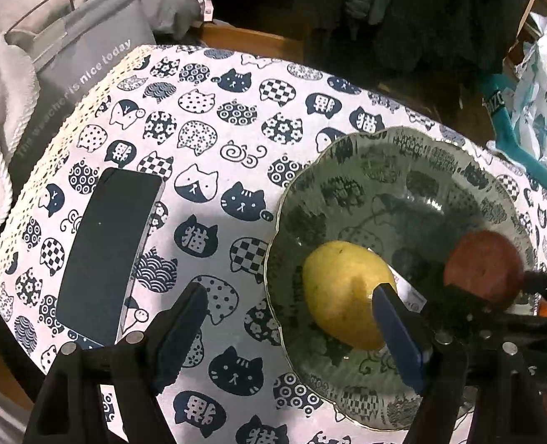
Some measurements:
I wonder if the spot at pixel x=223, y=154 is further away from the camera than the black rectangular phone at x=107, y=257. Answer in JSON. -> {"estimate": true}
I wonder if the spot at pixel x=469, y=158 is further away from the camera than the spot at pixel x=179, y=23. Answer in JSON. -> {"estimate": false}
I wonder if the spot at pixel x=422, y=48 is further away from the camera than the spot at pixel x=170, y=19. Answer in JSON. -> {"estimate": false}
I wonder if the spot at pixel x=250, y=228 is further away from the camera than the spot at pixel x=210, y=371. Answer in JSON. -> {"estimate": true}
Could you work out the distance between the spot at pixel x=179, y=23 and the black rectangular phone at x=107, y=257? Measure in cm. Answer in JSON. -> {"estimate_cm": 56.9}
